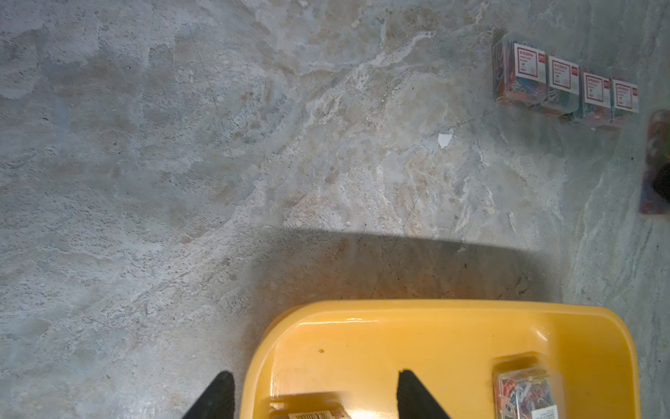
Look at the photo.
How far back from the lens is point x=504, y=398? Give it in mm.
274 millimetres
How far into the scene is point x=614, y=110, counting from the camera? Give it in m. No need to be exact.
0.38 metres
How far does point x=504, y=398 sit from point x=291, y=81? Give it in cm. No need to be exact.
36 centimetres
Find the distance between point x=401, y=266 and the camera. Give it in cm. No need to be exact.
27 centimetres
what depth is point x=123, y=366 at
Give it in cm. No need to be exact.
18 centimetres
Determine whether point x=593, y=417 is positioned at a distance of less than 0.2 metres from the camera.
no
